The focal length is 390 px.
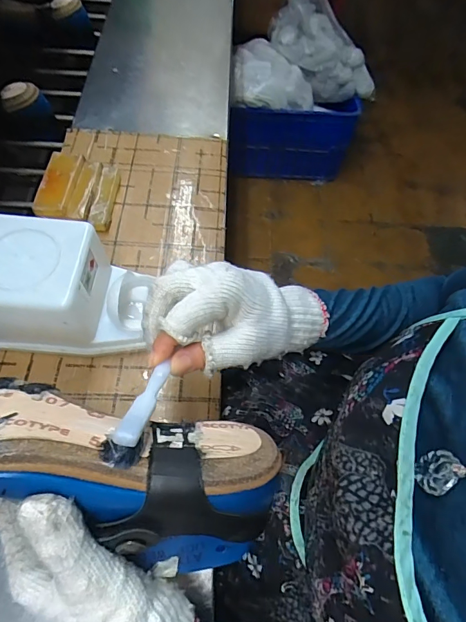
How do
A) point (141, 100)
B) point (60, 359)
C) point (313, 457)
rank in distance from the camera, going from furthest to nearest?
point (141, 100) → point (60, 359) → point (313, 457)

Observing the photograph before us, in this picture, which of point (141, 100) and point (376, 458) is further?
point (141, 100)

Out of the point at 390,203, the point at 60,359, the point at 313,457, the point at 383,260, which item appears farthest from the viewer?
the point at 390,203

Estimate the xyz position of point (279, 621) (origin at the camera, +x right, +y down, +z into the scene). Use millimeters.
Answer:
(39, 260, 331)

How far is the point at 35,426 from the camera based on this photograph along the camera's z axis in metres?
0.205

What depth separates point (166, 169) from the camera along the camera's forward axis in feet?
1.804

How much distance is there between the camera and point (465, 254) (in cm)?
157.4

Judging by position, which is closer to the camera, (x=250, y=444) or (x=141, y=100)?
(x=250, y=444)

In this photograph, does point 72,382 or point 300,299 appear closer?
point 300,299

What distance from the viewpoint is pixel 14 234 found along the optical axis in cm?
36.3

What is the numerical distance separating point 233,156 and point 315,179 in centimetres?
38.4

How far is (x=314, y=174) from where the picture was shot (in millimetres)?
1706

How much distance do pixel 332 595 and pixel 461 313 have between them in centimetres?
16.9

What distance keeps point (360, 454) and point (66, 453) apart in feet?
0.506

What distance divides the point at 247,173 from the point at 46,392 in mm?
1562

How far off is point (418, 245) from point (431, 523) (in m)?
1.609

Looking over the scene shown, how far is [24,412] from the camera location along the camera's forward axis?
0.215 metres

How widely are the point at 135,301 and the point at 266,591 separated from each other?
0.994 ft

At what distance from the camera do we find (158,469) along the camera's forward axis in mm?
210

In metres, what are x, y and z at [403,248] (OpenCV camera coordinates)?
(0.686, -0.249, 1.582)

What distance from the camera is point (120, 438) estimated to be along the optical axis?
0.657 ft

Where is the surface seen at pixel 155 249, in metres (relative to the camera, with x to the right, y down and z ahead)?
(-0.097, -0.077, 0.491)

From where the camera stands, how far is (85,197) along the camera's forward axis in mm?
489
